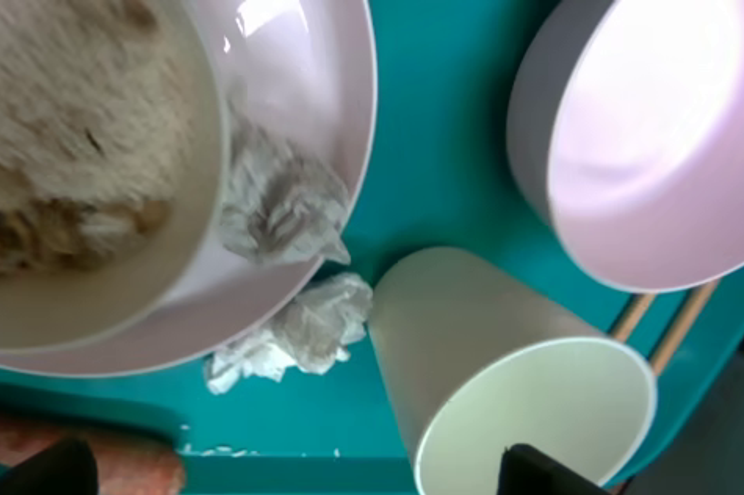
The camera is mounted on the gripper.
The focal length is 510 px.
### Would moving the gripper 0.2 m in its pointing direction leave it still before the teal tray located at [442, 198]? Return JSON.
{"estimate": false}

### Gripper pointing at the white tissue located at [303, 339] with under 0.045 m of offset from its axis? Return JSON.
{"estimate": true}

### Hey, is the hand aimed at the teal tray to within about 0.04 m? Return JSON.
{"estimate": false}

